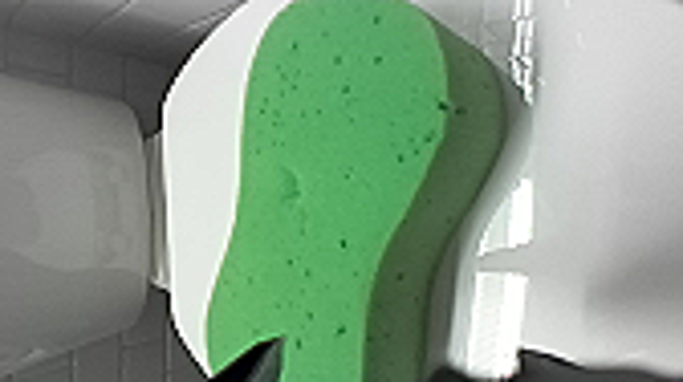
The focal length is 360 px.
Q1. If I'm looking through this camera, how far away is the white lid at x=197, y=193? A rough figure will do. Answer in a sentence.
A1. The white lid at x=197, y=193 appears at a camera distance of 35 centimeters.

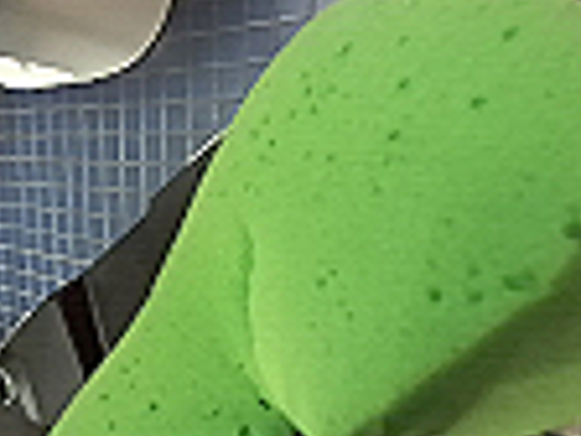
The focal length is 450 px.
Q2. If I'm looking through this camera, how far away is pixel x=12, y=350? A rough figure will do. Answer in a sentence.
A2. Pixel x=12, y=350 appears at a camera distance of 56 centimeters.

